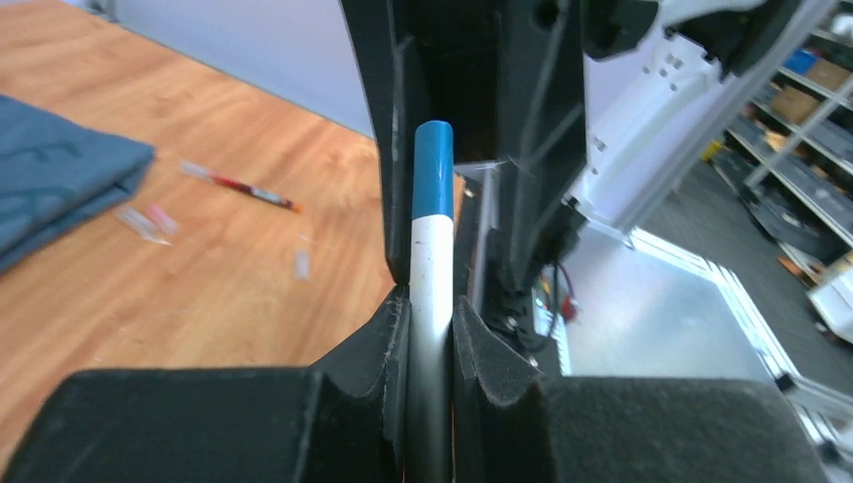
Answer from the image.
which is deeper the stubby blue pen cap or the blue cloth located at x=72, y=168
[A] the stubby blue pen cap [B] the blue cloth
[B]
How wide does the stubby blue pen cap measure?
1.2cm.
